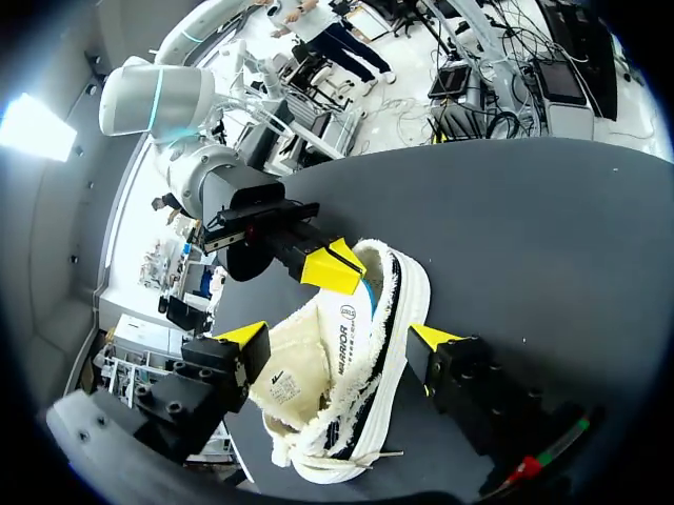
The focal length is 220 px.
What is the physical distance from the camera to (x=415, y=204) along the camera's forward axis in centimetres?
21.5

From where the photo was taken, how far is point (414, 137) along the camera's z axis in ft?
4.232

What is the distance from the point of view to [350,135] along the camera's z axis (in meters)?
1.722

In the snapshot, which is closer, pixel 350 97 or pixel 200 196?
pixel 200 196

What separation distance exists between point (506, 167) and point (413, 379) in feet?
0.661

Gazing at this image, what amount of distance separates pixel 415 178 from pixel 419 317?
14.7 centimetres

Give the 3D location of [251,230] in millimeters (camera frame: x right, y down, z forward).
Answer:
(-72, -14, 173)

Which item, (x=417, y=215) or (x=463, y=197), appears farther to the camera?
(x=417, y=215)

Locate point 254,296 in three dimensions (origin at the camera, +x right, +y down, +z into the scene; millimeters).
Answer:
(-179, 102, 439)

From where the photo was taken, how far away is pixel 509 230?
5.39 inches

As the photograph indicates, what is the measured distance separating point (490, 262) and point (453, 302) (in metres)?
0.044

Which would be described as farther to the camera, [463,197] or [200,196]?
[200,196]

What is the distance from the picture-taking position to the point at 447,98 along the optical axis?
72.7cm

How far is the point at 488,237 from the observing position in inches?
5.91

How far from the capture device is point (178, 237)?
3.457 metres

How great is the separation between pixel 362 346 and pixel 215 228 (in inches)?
5.61

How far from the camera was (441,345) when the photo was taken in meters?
0.082

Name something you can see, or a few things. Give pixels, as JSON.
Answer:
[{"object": "shoe", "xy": [353, 362]}]
